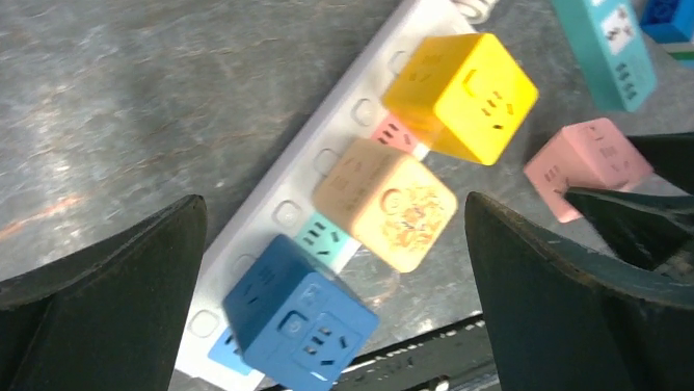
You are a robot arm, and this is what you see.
Q: Which way could the long white power strip slide in the image and risk hitting the yellow cube at column 462, row 93, left or right?
A: right
Q: Which side of the long white power strip is the midpoint between the long white power strip and the yellow cube at column 462, row 93, right or left?
A: right
